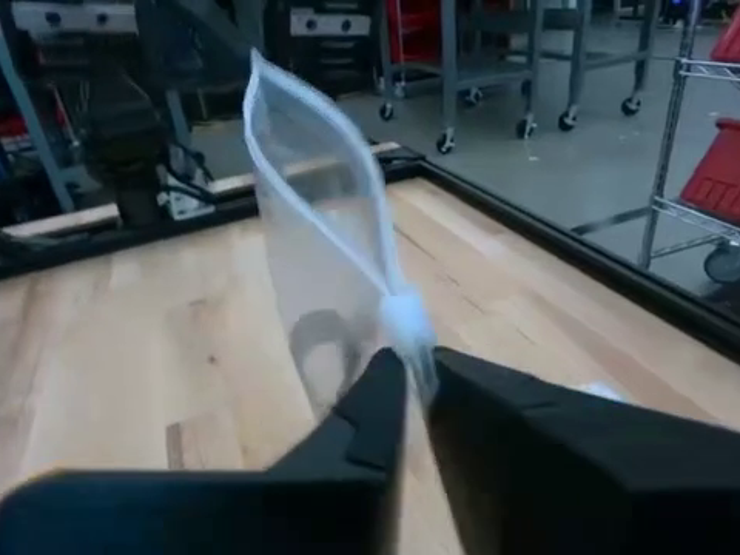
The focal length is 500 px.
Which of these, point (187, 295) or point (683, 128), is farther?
point (683, 128)

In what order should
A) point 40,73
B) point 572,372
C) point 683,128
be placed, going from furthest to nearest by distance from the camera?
1. point 683,128
2. point 572,372
3. point 40,73

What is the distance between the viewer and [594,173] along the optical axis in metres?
2.554

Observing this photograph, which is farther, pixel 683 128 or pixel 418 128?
pixel 418 128

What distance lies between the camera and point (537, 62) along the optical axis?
3157 mm

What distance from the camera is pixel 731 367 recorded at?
1.067 ft

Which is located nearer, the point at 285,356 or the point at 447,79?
the point at 285,356

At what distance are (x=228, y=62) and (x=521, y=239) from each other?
14.78 inches

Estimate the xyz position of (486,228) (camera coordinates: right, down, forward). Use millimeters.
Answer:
(124, -52, 535)

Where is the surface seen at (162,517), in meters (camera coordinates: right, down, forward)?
(-0.015, 0.017, 0.035)

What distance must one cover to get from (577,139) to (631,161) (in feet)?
1.533

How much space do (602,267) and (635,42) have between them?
399.8 centimetres

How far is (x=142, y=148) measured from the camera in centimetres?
54.3

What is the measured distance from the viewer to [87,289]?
0.513 metres

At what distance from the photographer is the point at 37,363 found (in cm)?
40.8

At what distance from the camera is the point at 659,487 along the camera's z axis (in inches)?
1.60

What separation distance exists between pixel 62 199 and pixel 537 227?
2363 millimetres

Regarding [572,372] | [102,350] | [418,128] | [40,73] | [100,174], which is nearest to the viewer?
[40,73]

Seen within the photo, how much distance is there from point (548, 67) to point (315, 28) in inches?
158.52

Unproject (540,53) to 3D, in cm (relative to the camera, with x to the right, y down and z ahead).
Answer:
(108.6, -142.9, 318.9)

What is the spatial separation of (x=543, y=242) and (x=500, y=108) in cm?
363.0

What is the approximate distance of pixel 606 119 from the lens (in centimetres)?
333.8

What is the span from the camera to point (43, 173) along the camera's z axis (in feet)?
7.806
